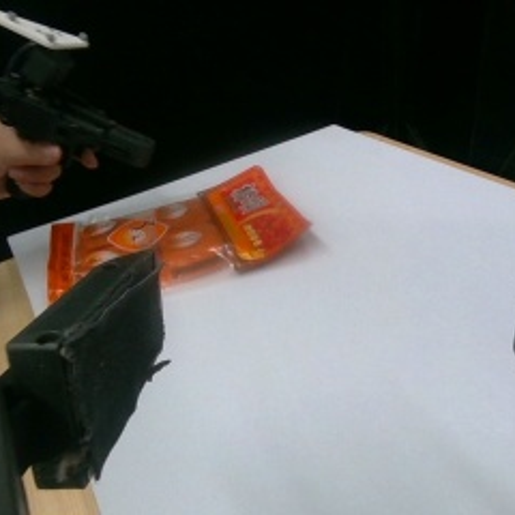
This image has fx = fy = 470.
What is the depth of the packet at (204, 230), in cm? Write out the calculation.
Actual size ≈ 25.2 cm
Opposite edges: (48, 276), (290, 206)
Size in the image = √((290 - 48)² + (276 - 206)²) = 252 px
Distance from the camera = focal length × actual size / size in the image = 470 × 25.2 / 252 = 47.0 cm
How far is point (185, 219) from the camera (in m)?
0.507
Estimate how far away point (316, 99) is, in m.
1.542
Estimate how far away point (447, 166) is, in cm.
59.7
